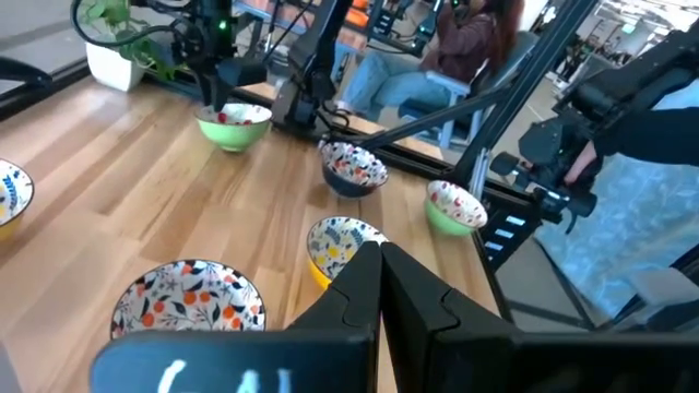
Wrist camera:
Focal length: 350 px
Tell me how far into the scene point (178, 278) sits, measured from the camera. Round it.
Roughly 34 cm.
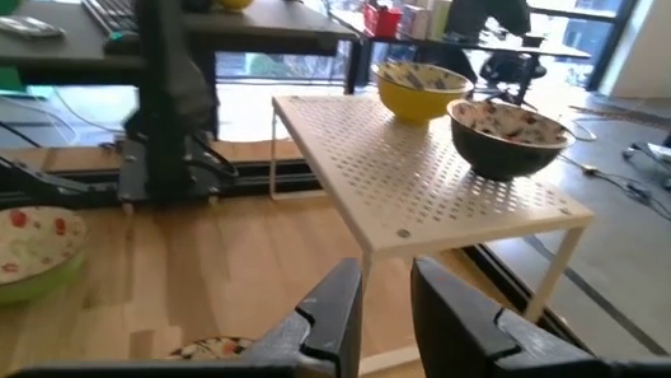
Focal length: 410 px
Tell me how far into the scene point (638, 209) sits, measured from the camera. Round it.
Roughly 252 cm.
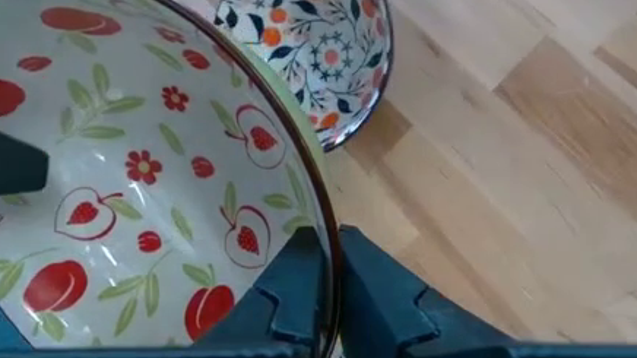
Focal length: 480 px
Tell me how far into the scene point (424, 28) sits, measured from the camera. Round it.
Roughly 28 cm.
